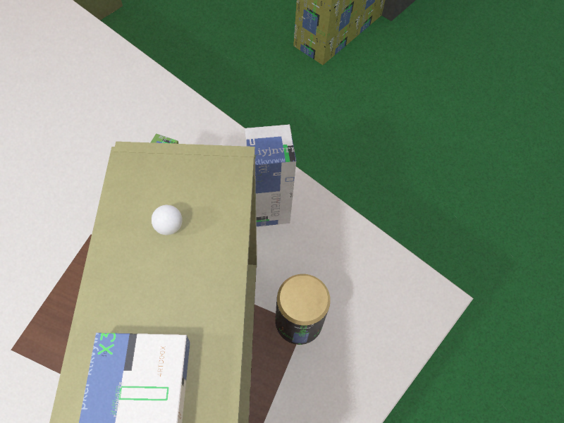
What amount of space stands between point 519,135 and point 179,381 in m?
1.782

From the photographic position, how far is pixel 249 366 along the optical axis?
29.68 inches

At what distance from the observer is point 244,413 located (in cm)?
72.2

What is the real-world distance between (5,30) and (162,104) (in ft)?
1.311

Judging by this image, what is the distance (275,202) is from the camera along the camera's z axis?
81.7cm

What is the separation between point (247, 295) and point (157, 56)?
146.8 cm

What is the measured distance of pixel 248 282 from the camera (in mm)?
817

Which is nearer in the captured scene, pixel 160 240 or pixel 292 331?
pixel 160 240

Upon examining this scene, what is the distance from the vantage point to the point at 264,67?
1991 mm

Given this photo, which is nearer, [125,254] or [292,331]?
[125,254]

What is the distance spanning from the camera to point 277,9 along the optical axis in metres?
2.153

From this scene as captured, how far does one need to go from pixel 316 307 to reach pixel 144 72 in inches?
24.76

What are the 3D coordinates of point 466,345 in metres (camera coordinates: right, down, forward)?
(0.534, 0.387, 1.490)

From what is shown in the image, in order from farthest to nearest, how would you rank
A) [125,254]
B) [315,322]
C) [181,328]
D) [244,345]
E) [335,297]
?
1. [335,297]
2. [244,345]
3. [315,322]
4. [125,254]
5. [181,328]

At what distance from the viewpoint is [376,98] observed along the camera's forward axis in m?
1.934

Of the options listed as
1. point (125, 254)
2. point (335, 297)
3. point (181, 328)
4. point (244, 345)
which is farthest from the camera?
point (335, 297)

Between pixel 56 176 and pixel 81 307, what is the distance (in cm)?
51.0

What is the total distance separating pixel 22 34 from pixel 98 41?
0.161 meters

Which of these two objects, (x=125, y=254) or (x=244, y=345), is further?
(x=244, y=345)

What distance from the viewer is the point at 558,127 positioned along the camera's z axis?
74.65 inches

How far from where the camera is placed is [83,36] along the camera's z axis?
1087 mm

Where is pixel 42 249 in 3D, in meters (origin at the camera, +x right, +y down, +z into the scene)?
(-0.394, 0.063, 0.847)

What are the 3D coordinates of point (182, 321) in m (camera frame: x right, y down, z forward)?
(-0.092, 0.102, 0.476)
